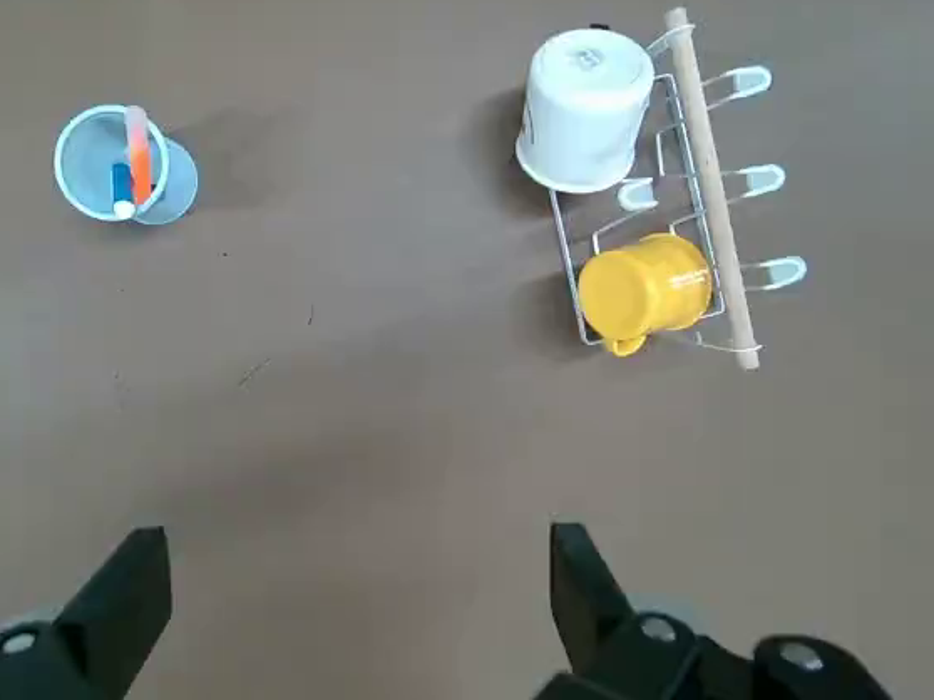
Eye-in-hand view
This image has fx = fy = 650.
How far are the tips of the gripper jaws from the yellow IKEA cup near 641,288?
[A] 53.5 centimetres
[B] 13.9 centimetres
[C] 34.1 centimetres
[D] 21.8 centimetres
Answer: [C] 34.1 centimetres
